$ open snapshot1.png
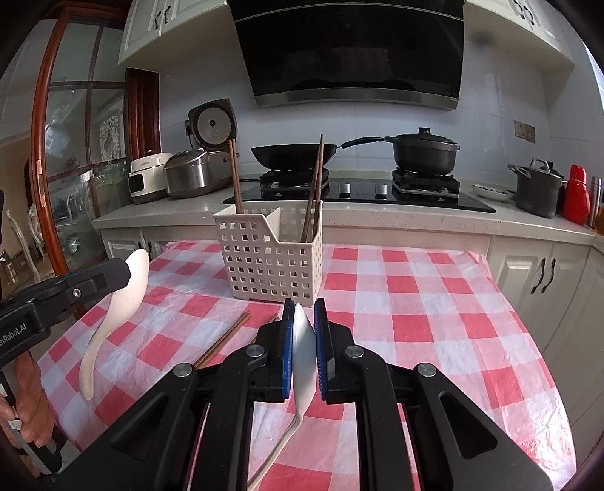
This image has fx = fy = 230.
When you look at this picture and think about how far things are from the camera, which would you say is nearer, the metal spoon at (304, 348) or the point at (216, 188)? metal spoon at (304, 348)
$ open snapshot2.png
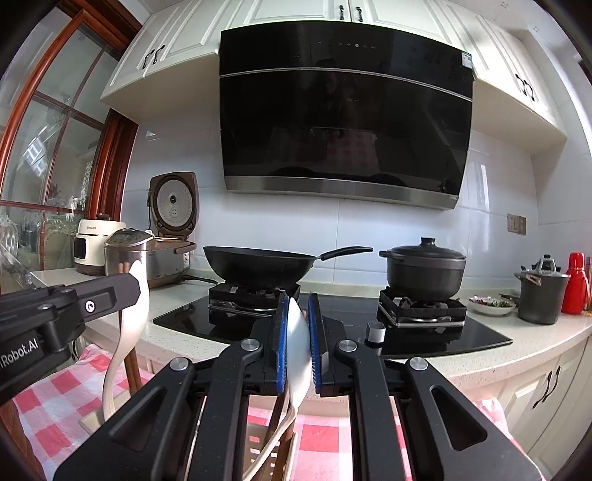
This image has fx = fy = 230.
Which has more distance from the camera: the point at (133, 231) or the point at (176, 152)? point at (176, 152)
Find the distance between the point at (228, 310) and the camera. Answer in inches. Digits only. 20.5
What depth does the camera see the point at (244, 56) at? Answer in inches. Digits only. 21.8
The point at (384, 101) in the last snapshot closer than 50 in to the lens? Yes.
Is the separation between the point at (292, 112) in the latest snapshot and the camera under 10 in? No.
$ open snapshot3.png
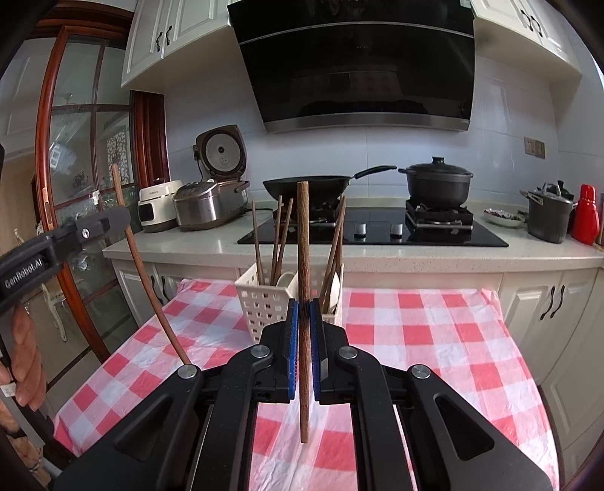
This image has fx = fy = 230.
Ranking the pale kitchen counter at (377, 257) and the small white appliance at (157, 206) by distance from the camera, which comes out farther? small white appliance
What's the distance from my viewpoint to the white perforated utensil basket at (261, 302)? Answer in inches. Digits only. 12.7
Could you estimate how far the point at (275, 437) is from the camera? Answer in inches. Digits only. 8.8
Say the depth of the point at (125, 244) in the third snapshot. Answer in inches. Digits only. 32.9
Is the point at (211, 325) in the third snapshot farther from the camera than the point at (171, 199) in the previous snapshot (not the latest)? No.
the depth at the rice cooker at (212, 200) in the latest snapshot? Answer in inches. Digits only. 32.9
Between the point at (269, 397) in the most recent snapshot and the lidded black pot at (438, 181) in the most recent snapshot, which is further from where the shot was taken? lidded black pot at (438, 181) in the most recent snapshot
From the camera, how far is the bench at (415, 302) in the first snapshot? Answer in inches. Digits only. 13.2
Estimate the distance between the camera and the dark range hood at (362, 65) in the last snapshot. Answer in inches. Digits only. 24.9
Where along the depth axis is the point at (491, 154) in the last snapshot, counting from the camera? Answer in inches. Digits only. 30.7
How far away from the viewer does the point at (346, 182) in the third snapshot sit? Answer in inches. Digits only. 28.7
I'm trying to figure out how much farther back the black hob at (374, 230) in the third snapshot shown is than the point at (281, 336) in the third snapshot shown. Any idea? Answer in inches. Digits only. 22.2
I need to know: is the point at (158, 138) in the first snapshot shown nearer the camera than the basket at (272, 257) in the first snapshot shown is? No.
